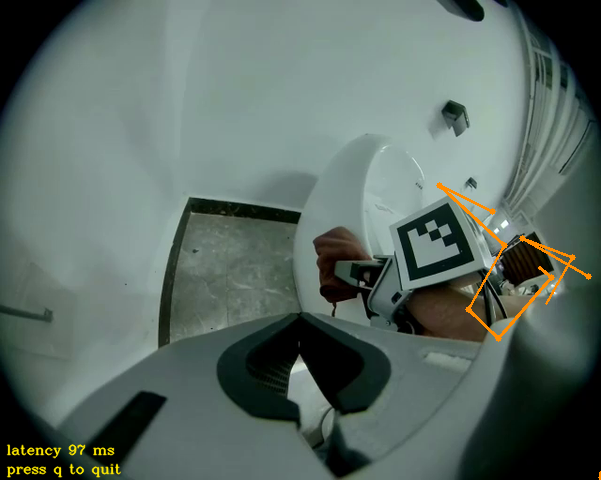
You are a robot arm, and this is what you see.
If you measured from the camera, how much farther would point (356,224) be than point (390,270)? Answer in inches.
~6.5 inches.
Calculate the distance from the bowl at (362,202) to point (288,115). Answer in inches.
~16.9 inches.
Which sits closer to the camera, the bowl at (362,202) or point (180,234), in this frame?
The bowl at (362,202).
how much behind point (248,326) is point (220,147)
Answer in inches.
~13.9 inches.
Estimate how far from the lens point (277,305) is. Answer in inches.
~20.7 inches.
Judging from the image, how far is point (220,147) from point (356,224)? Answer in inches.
~21.5 inches.
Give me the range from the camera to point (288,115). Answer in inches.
~16.1 inches.
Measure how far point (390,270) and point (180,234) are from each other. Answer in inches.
~26.2 inches.
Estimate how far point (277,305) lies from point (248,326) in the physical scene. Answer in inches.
~19.2 inches.
